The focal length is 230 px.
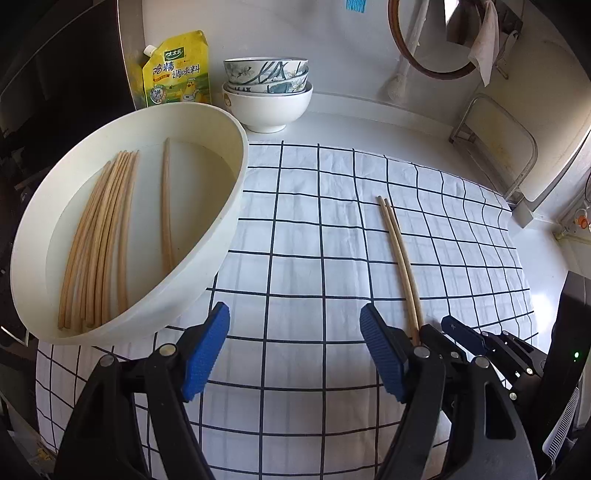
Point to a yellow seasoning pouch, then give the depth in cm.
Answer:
(177,72), 26.4 cm

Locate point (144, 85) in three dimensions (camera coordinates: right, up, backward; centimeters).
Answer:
(-26.5, 28.7, -25.4)

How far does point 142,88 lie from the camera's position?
0.25 m

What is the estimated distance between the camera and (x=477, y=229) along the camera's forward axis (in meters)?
0.26

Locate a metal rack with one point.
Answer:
(533, 145)

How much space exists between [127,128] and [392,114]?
47.8cm

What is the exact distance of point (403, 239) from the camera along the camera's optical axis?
0.762 ft

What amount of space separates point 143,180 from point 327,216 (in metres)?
0.22

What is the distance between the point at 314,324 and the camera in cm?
17.7

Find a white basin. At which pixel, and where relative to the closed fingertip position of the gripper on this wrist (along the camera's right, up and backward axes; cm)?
(225, 207), offset (-4.1, 5.9, 0.1)

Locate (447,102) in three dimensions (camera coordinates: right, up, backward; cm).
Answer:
(34.2, 32.6, -34.3)

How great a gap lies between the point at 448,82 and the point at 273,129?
40.0 cm

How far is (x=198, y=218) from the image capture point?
19.3 cm

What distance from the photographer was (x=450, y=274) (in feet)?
0.71

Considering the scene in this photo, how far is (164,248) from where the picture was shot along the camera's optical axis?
173 mm

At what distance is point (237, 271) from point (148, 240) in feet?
0.29

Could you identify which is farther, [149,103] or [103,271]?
[149,103]

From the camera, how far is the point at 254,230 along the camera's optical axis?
22.1 cm

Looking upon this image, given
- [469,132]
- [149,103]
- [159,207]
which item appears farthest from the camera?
[469,132]

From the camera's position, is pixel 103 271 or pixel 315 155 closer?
pixel 103 271
